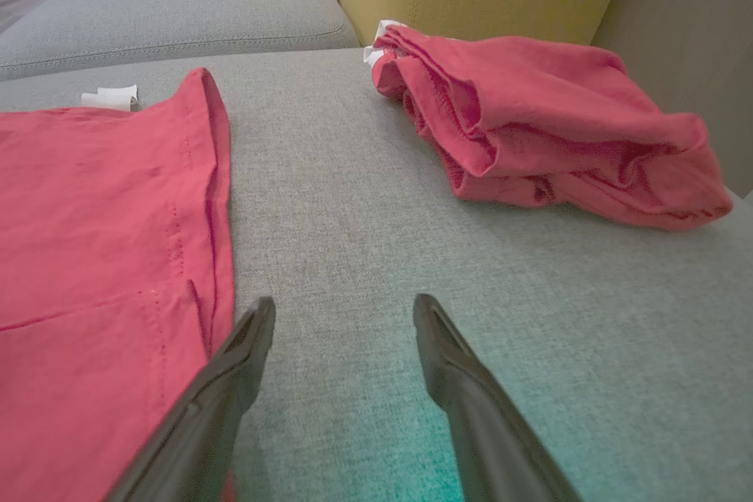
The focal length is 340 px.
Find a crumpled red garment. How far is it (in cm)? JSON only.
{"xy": [555, 160], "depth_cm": 13.8}
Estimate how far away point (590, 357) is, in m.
0.118
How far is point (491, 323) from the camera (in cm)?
12.4
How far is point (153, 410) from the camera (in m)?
0.094
